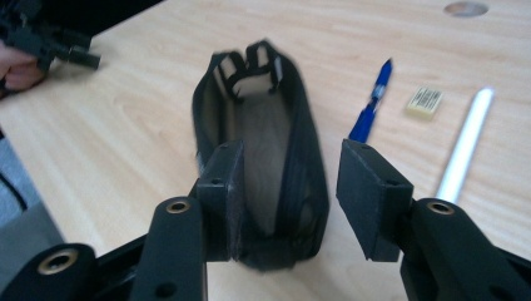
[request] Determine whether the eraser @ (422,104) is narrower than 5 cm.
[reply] yes
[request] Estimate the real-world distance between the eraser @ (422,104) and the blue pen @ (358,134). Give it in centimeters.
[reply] 6.6
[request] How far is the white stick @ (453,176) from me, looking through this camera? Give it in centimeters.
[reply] 19.7
